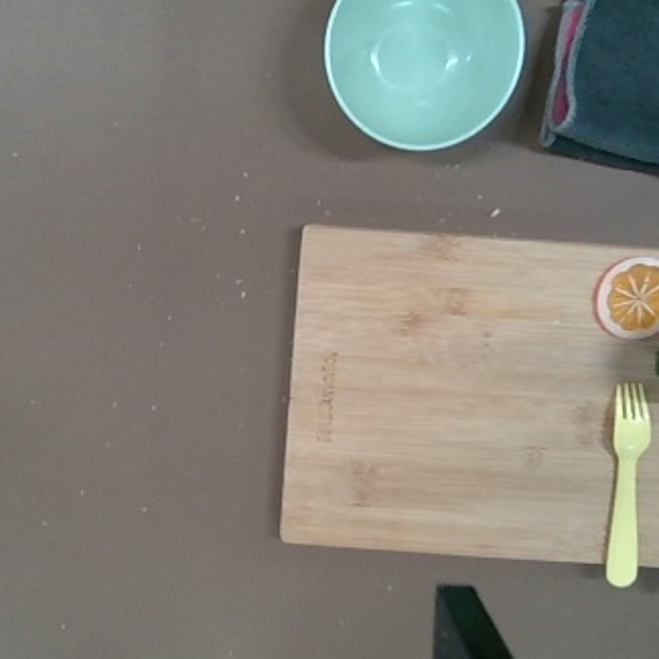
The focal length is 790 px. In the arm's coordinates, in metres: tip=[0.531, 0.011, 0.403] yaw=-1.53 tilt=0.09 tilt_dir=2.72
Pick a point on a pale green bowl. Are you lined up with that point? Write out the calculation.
Pale green bowl: pixel (426, 21)
Spot straight below the gripper: (264, 289)
Gap right in the image ~ 0.106 m
Gap up in the image ~ 0.176 m
Image right, in the arm's axes = (cos(yaw), sin(yaw)) = (cos(-1.53), sin(-1.53)) = (0.041, -0.999)
Image up, in the arm's axes = (-sin(yaw), cos(yaw)) = (0.999, 0.041)
Move = gap right * image right + gap up * image up = 0.106 * (0.041, -0.999) + 0.176 * (0.999, 0.041) = (0.180, -0.099) m
Goal = tip + move = (0.531, 0.011) + (0.180, -0.099) = (0.711, -0.088) m
Length of the move = sqrt(0.180**2 + (-0.099)**2) = 0.205 m
Lined up (within 0.02 m)? 0.205 >= 0.02, so no
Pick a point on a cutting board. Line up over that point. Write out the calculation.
Cutting board: pixel (457, 370)
Spot straight below the gripper: (264, 289)
Gap right in the image ~ 0.136 m
Gap up in the image ~ -0.057 m
Image right, in the arm's axes = (cos(yaw), sin(yaw)) = (cos(-1.53), sin(-1.53)) = (0.041, -0.999)
Image up, in the arm's axes = (-sin(yaw), cos(yaw)) = (0.999, 0.041)
Move = gap right * image right + gap up * image up = 0.136 * (0.041, -0.999) + (-0.057) * (0.999, 0.041) = (-0.051, -0.138) m
Goal = tip + move = (0.531, 0.011) + (-0.051, -0.138) = (0.480, -0.127) m
Length of the move = sqrt((-0.051)**2 + (-0.138)**2) = 0.147 m
Lined up before the move (within 0.02 m)? 0.147 >= 0.02, so no
